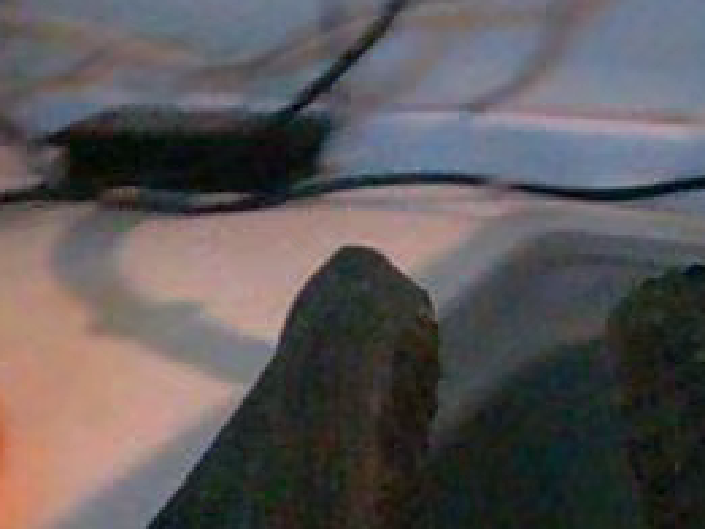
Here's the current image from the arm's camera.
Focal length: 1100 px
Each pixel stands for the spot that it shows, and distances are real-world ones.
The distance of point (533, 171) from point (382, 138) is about 79 millimeters.
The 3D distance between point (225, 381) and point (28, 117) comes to 342 millimeters.
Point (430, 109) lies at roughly 524 millimeters from the camera.
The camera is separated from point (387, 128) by 530 millimeters.
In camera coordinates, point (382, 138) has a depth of 531 millimeters.
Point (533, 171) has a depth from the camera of 497 millimeters.
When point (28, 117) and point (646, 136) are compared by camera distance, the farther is point (28, 117).
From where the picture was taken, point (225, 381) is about 350 millimeters away.
